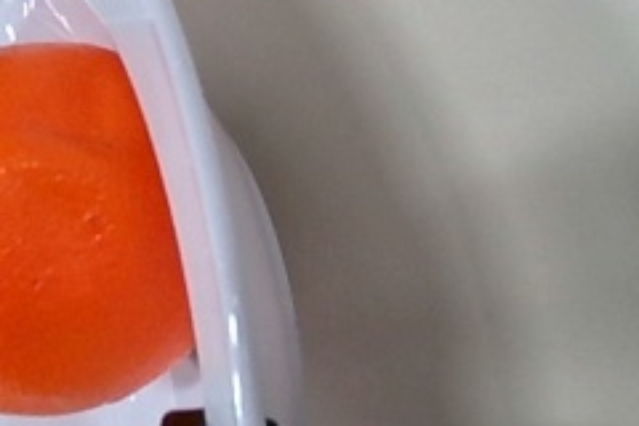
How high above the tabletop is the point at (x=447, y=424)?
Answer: 0.0 centimetres
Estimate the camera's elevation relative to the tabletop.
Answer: 11.6 centimetres
